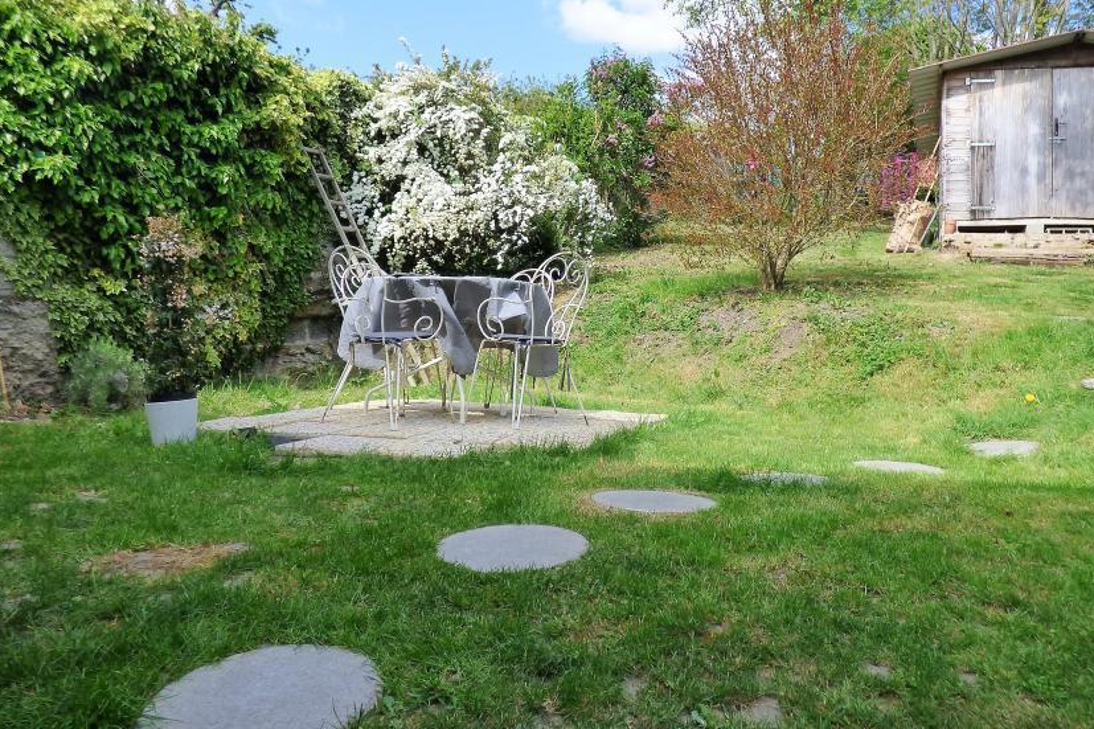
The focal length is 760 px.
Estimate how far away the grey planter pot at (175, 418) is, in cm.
388.5
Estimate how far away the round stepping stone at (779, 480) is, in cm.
330.1
